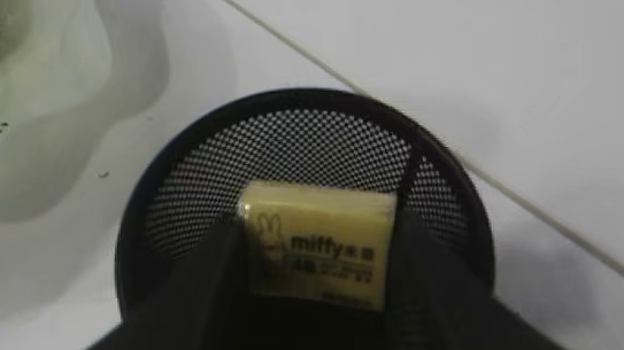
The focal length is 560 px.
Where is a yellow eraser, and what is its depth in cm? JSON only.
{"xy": [320, 243], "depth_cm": 11.2}
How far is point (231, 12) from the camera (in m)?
0.31
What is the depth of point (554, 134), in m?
0.26
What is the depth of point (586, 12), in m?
0.31
